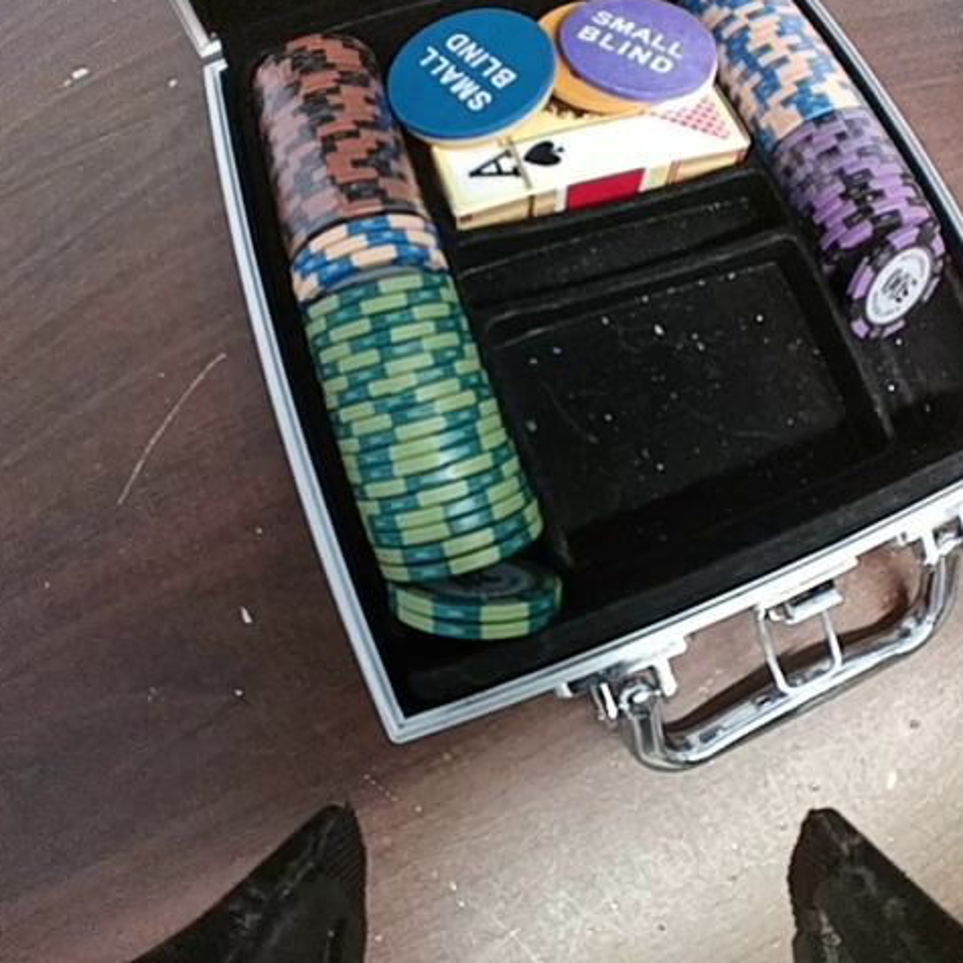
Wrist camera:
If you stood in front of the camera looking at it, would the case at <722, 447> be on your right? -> no
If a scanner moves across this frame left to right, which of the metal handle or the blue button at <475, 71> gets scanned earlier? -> the blue button
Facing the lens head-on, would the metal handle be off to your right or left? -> left
